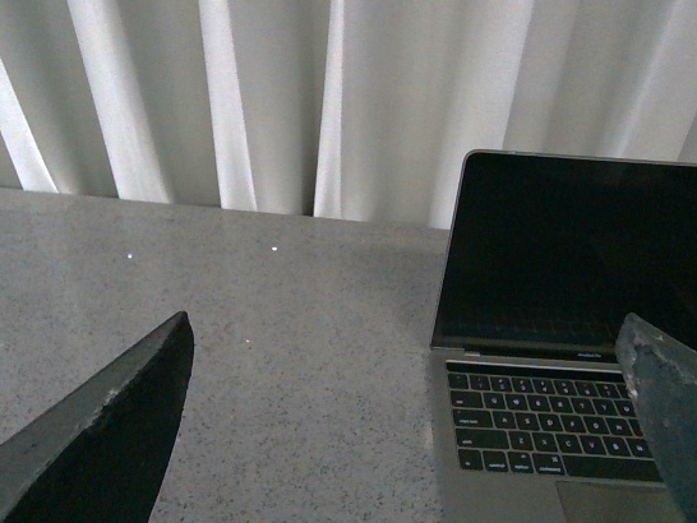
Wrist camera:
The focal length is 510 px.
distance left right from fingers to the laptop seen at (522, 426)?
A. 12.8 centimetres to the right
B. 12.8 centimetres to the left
A
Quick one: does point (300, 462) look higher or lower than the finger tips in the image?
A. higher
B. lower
B
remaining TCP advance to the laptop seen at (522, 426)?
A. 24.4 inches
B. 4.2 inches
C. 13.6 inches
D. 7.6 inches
D
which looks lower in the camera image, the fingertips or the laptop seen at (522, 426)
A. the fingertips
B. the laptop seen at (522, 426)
B
